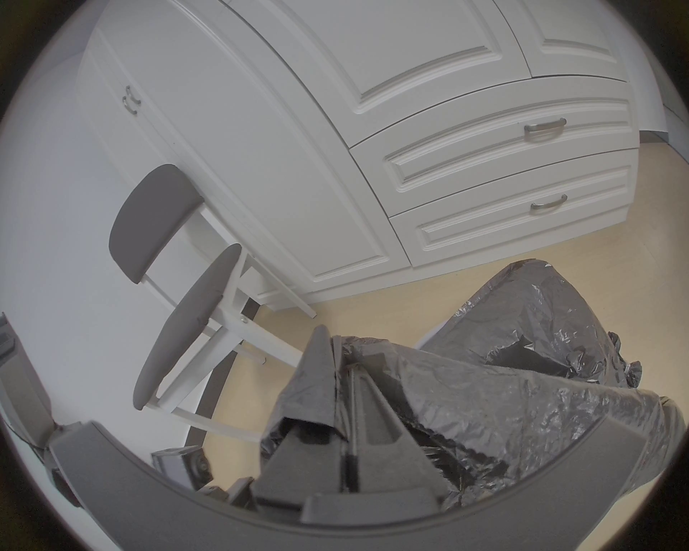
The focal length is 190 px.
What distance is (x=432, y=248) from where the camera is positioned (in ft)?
1.551

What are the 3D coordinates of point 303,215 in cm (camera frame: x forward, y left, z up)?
(47.4, 11.1, 16.2)

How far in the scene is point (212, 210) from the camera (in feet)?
1.651

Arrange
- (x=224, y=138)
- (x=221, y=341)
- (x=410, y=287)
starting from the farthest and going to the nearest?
(x=410, y=287), (x=224, y=138), (x=221, y=341)

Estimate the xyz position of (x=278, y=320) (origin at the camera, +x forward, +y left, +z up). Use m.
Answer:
(0.914, 0.341, -0.228)

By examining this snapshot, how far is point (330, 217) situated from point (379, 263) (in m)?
0.204

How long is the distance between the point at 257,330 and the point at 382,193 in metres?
0.374

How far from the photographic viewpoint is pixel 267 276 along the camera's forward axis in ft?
2.057

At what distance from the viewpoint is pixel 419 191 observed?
36.6cm

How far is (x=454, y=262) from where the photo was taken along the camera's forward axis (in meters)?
0.498

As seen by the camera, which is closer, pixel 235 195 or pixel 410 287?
pixel 235 195

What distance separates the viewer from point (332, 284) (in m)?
0.681

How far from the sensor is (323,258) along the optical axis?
58.9cm

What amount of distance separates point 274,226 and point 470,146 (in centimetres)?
52.4

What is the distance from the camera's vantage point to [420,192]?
36.7cm

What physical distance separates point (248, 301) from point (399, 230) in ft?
3.358

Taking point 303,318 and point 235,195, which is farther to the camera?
point 303,318

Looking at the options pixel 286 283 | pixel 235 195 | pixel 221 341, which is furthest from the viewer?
pixel 286 283

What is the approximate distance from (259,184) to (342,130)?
0.250 m

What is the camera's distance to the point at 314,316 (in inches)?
30.44

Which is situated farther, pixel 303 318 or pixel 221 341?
pixel 303 318

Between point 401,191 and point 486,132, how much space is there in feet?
0.697

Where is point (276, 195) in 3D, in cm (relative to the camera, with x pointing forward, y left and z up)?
(43.9, 17.6, 20.9)
